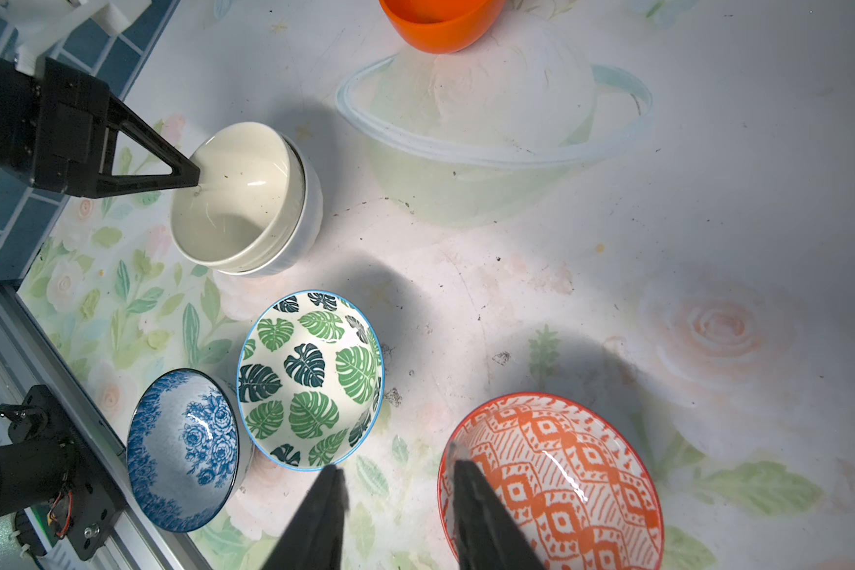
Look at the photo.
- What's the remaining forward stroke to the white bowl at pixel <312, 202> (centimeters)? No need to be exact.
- Approximately 20 cm.
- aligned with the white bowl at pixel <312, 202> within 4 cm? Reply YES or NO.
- NO
